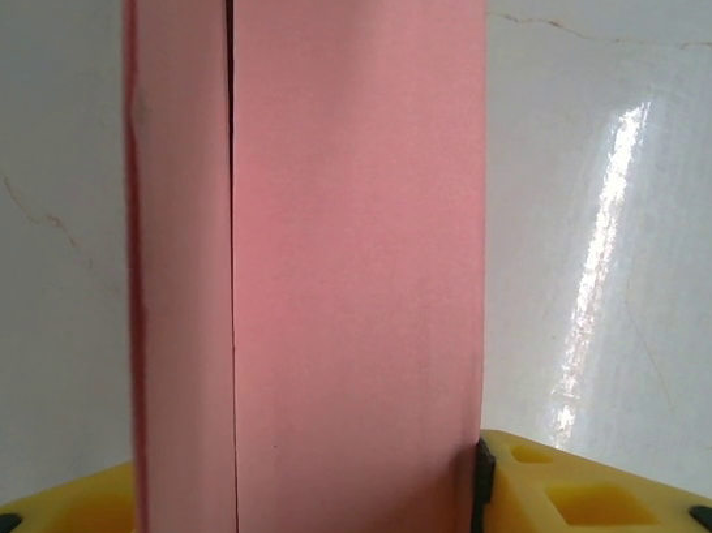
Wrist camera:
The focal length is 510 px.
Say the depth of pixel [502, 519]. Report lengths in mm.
~72 millimeters
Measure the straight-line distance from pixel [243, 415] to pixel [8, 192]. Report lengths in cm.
~15.4 centimeters
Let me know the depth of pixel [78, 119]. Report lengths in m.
~0.174 meters
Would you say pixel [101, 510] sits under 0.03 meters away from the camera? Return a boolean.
false
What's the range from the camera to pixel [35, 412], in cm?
~17.4 centimeters
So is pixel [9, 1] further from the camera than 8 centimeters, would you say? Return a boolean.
true
